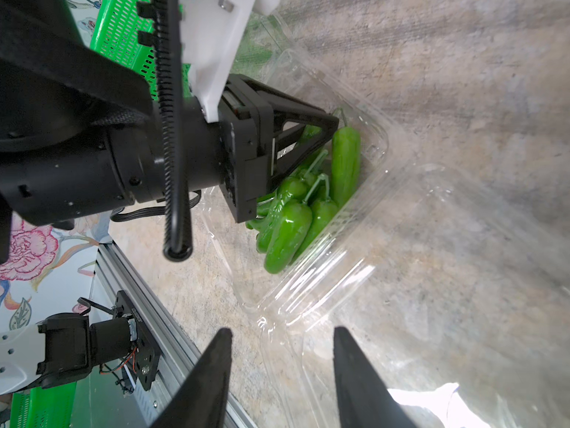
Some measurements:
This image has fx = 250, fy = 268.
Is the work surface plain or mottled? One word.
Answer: Mottled
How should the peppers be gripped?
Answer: Grip them gently around the middle so their skin isn't crushed or bruised.
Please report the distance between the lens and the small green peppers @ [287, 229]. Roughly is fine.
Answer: Roughly 18 centimeters from the viewpoint.
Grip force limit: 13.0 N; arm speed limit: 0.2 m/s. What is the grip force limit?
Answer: 13.0 N
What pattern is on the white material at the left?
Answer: It has a floral pattern with a large pink flower.
